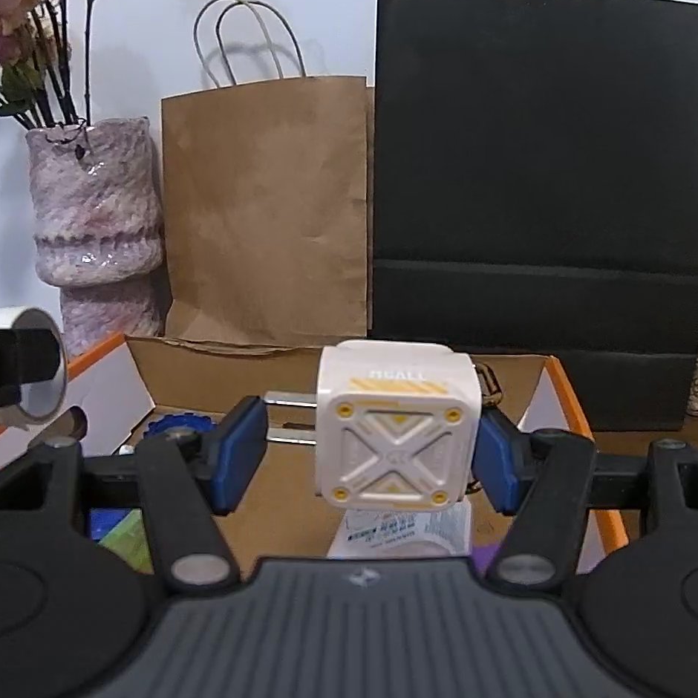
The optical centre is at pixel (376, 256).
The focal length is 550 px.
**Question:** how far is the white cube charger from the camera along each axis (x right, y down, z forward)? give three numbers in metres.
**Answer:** 0.007, 0.030, 0.126

